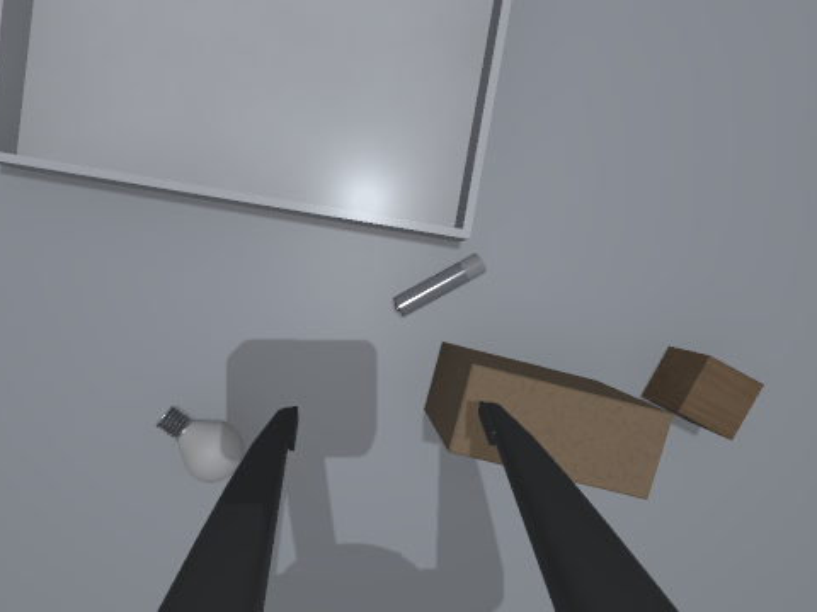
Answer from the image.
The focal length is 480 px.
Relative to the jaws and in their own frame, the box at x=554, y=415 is 6.3 cm right, 1.3 cm down and 1.2 cm forward.
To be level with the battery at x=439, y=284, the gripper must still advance 7.3 cm.
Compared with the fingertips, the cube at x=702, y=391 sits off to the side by 14.1 cm right.
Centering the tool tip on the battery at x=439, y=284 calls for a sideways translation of 2.8 cm right.
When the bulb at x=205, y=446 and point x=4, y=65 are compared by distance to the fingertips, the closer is the bulb at x=205, y=446.
